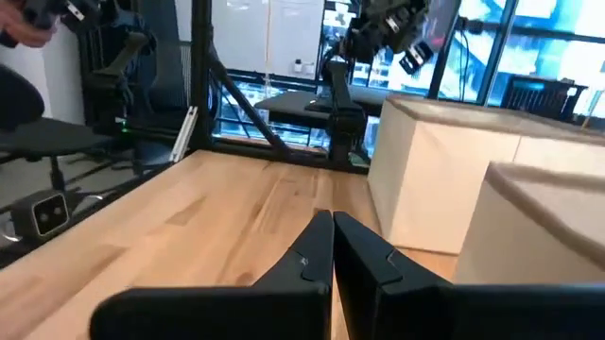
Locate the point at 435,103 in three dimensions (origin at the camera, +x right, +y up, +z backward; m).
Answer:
(0.287, 0.153, -0.696)

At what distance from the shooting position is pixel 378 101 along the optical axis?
45.18 inches

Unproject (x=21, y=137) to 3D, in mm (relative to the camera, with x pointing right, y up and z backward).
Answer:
(-1260, 145, -1330)

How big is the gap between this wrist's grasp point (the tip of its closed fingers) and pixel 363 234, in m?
0.025

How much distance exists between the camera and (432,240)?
0.478 m

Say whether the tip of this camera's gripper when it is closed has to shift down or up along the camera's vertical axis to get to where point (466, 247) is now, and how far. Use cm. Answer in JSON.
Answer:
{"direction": "down", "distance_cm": 3.5}

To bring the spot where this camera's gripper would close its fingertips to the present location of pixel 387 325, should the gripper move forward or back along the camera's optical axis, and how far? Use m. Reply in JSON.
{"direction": "back", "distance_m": 0.052}

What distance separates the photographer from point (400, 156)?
46.8 centimetres

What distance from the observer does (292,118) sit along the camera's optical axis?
1.211m

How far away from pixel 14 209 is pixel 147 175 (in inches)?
10.04

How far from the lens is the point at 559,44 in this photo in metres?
3.220

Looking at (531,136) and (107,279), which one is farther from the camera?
(531,136)

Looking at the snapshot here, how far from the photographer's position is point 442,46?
1122mm

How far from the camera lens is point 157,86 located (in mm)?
2455

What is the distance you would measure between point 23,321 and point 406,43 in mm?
606

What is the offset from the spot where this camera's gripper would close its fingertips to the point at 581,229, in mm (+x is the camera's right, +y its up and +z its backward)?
(104, -6, -18)

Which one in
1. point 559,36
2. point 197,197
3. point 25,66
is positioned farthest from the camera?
point 559,36

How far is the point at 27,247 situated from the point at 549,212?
0.499 meters

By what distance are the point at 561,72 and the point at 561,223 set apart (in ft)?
13.893

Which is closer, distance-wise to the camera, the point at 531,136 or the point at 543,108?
the point at 531,136

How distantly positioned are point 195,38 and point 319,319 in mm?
790

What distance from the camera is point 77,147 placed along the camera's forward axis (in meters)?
1.372

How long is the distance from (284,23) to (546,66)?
289.1 cm

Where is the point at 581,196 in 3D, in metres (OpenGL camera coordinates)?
(0.154, -0.015, -0.172)

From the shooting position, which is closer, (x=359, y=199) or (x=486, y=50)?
(x=359, y=199)

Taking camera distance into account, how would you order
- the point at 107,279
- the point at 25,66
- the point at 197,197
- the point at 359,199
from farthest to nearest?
1. the point at 25,66
2. the point at 359,199
3. the point at 197,197
4. the point at 107,279

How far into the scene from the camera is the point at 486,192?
192 millimetres
